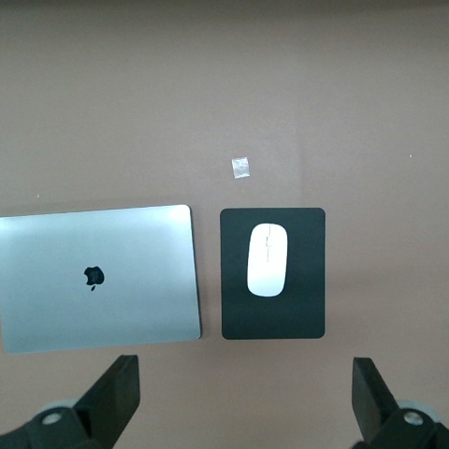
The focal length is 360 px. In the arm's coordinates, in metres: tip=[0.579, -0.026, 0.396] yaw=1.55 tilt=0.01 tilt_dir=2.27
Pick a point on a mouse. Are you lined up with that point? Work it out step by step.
Mouse: pixel (267, 248)
Where the gripper would land: (260, 250)
Gap right in the image: about 0.012 m
Gap up in the image: about 0.002 m
Image right, in the arm's axes = (cos(yaw), sin(yaw)) = (cos(1.55), sin(1.55)) = (0.021, 1.000)
Image up, in the arm's axes = (-sin(yaw), cos(yaw)) = (-1.000, 0.021)
Move = gap right * image right + gap up * image up = 0.012 * (0.021, 1.000) + 0.002 * (-1.000, 0.021) = (-0.002, 0.012) m
Target = tip + move = (0.579, -0.026) + (-0.002, 0.012) = (0.577, -0.014) m
Distance to move = sqrt((-0.002)^2 + 0.012^2) = 0.012 m
Lined up (within 0.02 m)? 0.012 < 0.02, so yes
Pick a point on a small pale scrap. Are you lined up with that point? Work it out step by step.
Small pale scrap: pixel (240, 166)
Where the gripper would land: (260, 250)
Gap right in the image: about -0.027 m
Gap up in the image: about 0.127 m
Image right, in the arm's axes = (cos(yaw), sin(yaw)) = (cos(1.55), sin(1.55)) = (0.021, 1.000)
Image up, in the arm's axes = (-sin(yaw), cos(yaw)) = (-1.000, 0.021)
Move = gap right * image right + gap up * image up = -0.027 * (0.021, 1.000) + 0.127 * (-1.000, 0.021) = (-0.128, -0.024) m
Target = tip + move = (0.579, -0.026) + (-0.128, -0.024) = (0.451, -0.050) m
Distance to move = sqrt((-0.128)^2 + (-0.024)^2) = 0.130 m
Lined up (within 0.02 m)? 0.130 >= 0.02, so no
